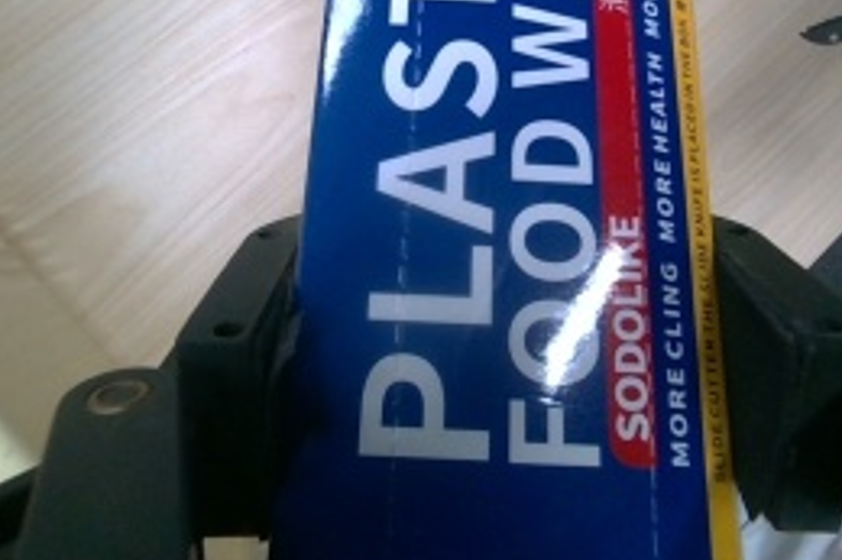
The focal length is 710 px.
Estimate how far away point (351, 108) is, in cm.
9.5
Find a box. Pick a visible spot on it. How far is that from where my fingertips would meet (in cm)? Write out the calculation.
Where the fingertips would meet: pixel (488, 267), depth ≈ 11.4 cm
Box: pixel (510, 477), depth ≈ 8.0 cm
Forward = object depth − fingertip depth = 8.0 − 11.4 = -3.4 cm
Right of the fingertips ≈ 0.0 cm
Down from the fingertips ≈ 2.2 cm
Total distance = √(forward² + right² + down²) = √((-3.4)² + 0.0² + 2.2²) = 4.0 cm
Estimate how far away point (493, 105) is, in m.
0.10
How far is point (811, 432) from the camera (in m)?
0.07
